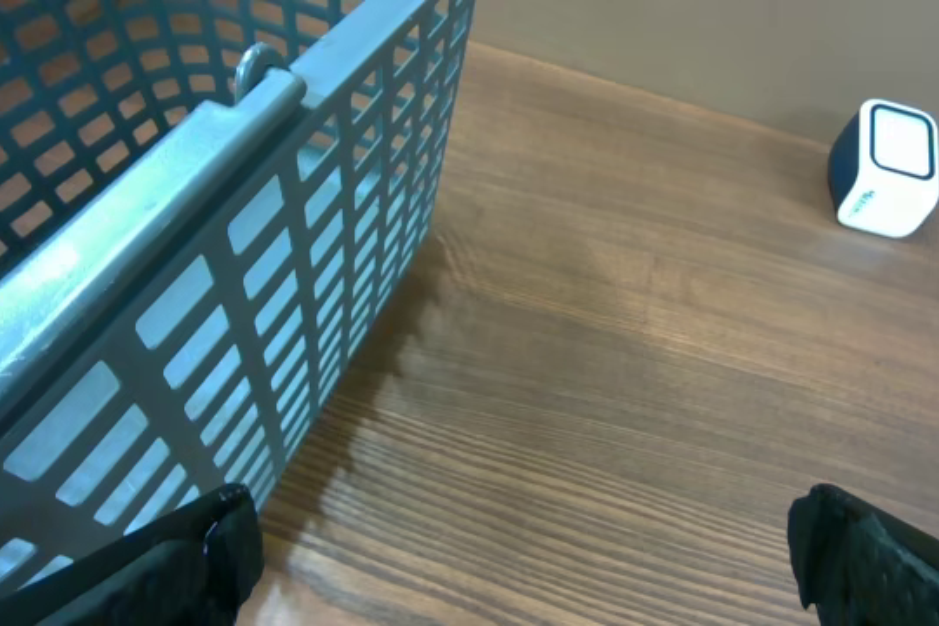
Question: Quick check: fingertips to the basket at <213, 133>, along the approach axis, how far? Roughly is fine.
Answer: Around 7 cm to go.

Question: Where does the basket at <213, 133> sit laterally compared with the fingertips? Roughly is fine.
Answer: It comes to 8 cm left.

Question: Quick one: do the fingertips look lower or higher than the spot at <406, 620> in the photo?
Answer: In the photo, the fingertips appear higher than the spot at <406, 620>.

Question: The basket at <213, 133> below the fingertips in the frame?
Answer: No.

